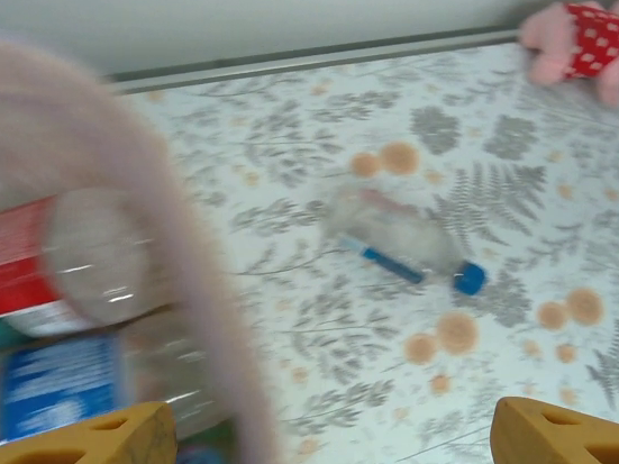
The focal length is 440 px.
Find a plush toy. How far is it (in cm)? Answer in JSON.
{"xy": [599, 38], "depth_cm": 48.3}
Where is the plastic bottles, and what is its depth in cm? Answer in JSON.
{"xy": [71, 269], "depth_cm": 17.6}
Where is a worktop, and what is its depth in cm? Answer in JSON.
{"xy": [599, 280], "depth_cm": 47.5}
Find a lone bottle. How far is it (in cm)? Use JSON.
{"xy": [408, 240], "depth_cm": 44.4}
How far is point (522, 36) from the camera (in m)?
0.534
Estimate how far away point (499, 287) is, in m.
0.459
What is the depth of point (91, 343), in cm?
18.7
